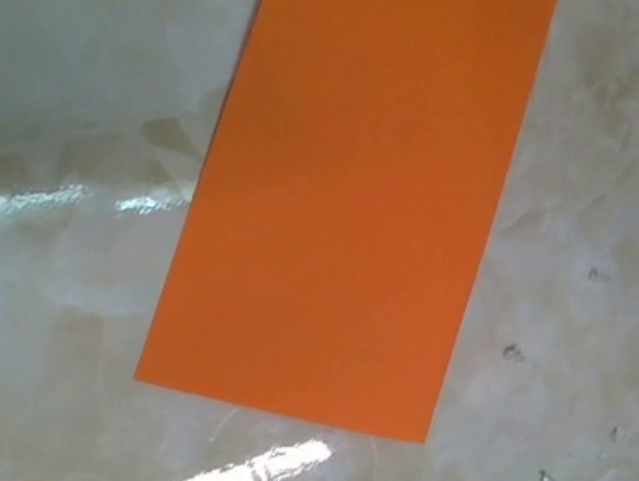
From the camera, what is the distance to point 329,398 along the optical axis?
190 millimetres

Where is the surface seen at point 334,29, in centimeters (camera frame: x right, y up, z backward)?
(0.4, 5.6, -18.0)

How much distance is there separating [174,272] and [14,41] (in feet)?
0.196

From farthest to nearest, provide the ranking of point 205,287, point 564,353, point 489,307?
point 564,353, point 489,307, point 205,287

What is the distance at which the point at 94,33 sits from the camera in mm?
146

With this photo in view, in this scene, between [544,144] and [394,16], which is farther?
[544,144]

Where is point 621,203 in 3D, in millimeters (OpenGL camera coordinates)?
(117, 14, -262)

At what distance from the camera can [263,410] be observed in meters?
0.178

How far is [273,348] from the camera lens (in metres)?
0.178

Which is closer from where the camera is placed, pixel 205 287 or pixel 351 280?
pixel 205 287

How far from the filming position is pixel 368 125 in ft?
0.622

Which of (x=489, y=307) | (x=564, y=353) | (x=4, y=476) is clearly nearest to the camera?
(x=4, y=476)

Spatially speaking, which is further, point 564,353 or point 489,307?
point 564,353

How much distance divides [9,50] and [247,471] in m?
0.116

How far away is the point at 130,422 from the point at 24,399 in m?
0.025

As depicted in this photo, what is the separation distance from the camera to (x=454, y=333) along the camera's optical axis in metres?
0.216

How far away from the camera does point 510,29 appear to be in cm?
21.9

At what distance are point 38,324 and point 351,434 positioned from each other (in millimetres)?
96

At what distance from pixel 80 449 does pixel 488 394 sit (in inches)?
5.36

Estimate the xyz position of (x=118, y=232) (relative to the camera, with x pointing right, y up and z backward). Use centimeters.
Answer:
(-4.6, 0.2, -15.2)

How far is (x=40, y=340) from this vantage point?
0.144 metres

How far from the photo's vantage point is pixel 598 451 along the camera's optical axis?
26.9 centimetres

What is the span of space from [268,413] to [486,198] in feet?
0.325
